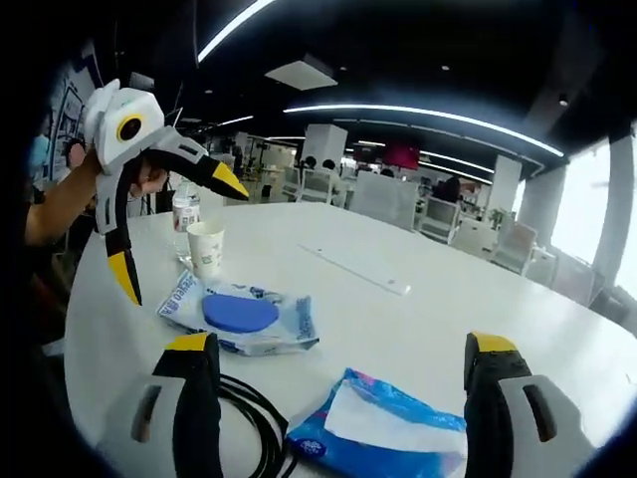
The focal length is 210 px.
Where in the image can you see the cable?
[254,414]

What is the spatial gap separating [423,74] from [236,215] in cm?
319.1

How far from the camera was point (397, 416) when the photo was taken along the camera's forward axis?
4.43 inches

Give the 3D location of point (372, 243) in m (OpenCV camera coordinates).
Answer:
(0.116, 0.002, 0.680)

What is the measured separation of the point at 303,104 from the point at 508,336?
16.060 feet

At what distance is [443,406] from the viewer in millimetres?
165

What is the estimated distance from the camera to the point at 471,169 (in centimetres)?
428.5

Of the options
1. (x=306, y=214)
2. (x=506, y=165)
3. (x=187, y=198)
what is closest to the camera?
(x=187, y=198)

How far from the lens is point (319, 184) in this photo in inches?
112.74

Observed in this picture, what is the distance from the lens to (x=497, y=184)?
163.03 inches

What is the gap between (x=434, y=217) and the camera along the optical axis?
2.42 meters

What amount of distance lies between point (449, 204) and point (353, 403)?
264.4 centimetres

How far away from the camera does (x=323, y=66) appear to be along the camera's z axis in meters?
2.38

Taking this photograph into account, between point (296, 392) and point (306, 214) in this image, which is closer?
point (296, 392)

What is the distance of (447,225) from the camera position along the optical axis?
7.791ft

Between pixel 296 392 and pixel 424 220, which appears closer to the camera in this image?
pixel 296 392

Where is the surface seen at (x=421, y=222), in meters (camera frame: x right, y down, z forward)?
(1.054, -0.253, 2.495)

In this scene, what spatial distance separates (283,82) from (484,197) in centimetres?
514.4
